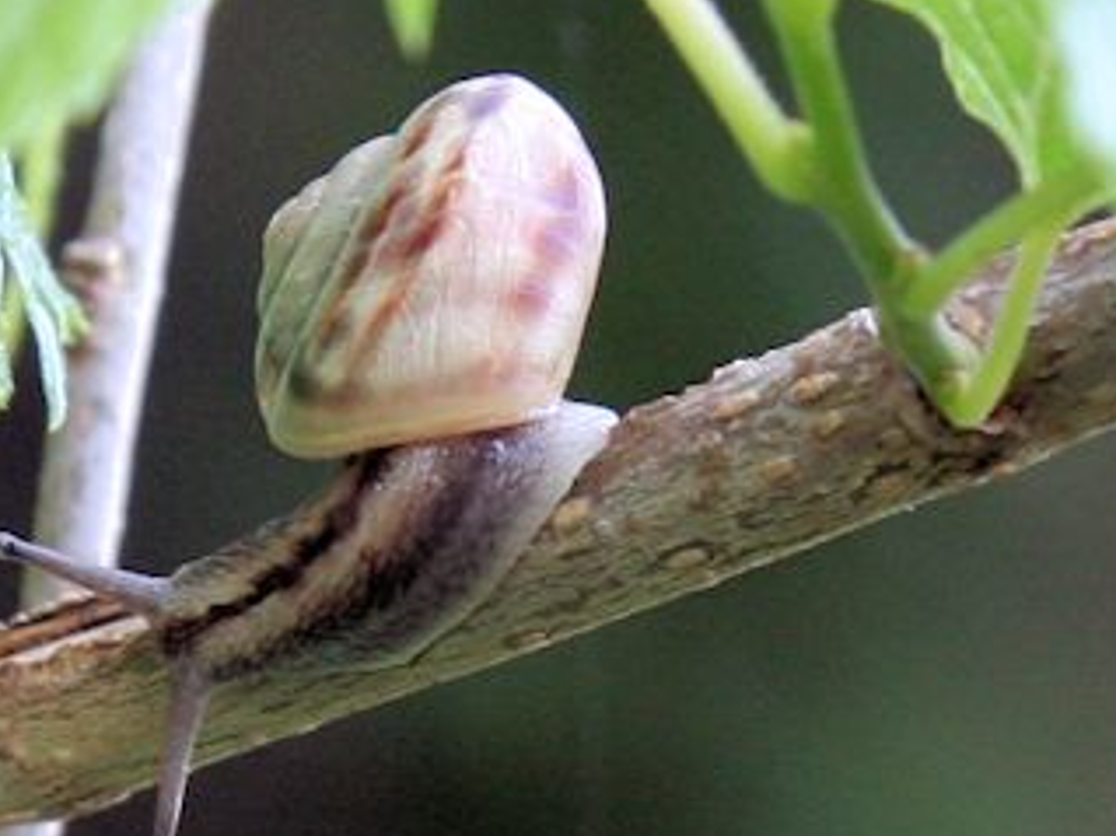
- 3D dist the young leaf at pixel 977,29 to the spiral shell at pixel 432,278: 4 cm
